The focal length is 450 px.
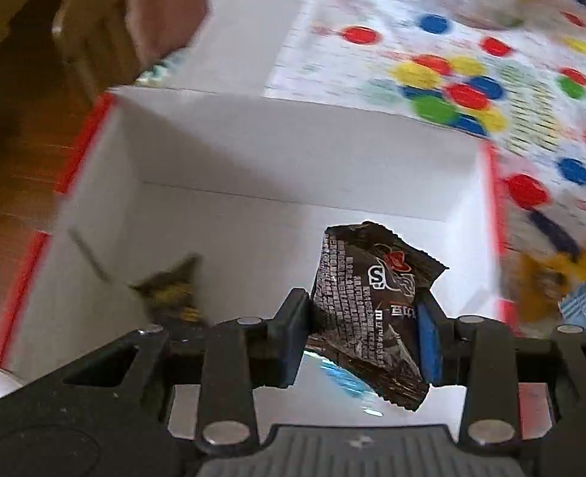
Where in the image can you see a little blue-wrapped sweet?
(343, 378)

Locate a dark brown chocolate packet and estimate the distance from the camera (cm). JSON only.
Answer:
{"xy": [374, 321], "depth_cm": 12.8}

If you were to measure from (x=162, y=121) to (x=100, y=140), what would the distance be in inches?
1.89

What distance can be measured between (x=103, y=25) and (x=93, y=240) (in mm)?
458

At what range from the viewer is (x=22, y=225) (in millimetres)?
1150

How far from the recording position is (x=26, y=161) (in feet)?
4.132

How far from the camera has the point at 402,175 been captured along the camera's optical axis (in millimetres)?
313

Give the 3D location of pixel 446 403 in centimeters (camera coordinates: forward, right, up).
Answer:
(27.7, 9.9, -11.3)

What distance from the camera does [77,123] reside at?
52.58 inches

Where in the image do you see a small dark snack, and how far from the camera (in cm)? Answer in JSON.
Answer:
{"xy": [171, 293], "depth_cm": 28.5}

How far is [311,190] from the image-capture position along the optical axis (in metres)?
0.343

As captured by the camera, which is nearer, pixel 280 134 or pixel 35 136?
pixel 280 134

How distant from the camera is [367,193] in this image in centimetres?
33.6

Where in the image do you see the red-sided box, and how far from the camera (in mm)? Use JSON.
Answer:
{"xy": [299, 175], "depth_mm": 331}

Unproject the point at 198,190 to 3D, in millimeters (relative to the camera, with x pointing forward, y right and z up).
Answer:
(361, -77, 38)

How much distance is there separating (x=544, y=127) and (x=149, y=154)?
387 millimetres

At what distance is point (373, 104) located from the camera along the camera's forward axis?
0.418m

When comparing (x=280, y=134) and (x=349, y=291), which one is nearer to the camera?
(x=349, y=291)

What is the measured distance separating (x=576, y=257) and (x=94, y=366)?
1.221ft

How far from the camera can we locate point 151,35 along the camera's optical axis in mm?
677

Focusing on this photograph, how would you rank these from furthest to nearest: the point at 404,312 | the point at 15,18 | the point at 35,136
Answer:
the point at 15,18 > the point at 35,136 > the point at 404,312
